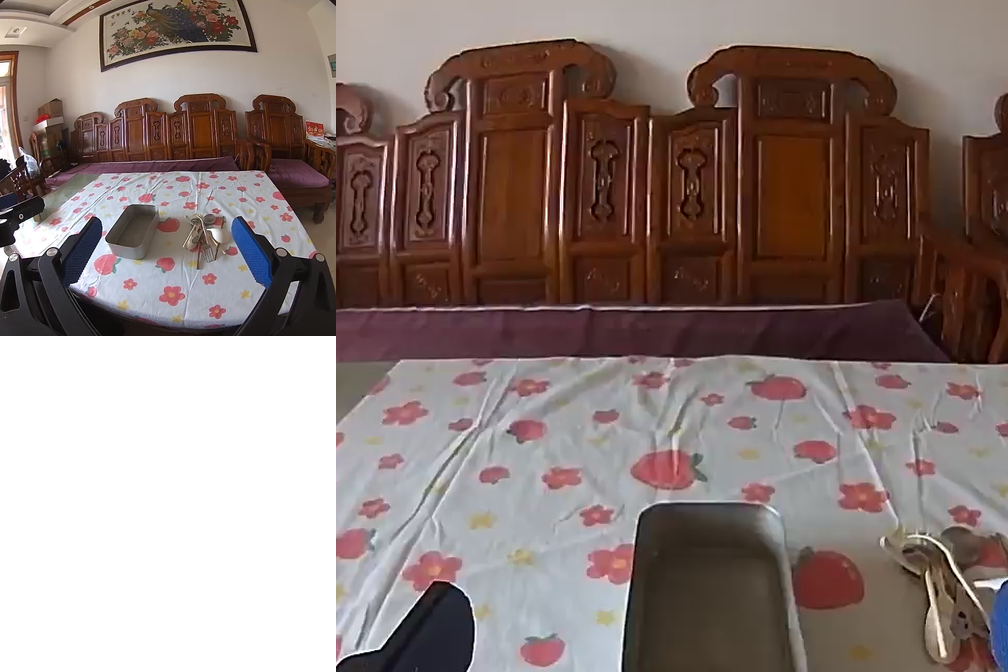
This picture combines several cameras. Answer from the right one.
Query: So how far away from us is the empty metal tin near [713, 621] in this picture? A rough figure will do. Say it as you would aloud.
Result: four hundred sixty-nine millimetres
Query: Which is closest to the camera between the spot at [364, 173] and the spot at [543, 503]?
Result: the spot at [543, 503]
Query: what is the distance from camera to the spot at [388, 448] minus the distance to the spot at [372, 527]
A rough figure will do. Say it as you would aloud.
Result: one hundred forty-three millimetres
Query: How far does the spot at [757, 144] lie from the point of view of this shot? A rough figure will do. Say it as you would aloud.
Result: one thousand five hundred nineteen millimetres
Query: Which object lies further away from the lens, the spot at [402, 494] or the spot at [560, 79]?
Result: the spot at [560, 79]
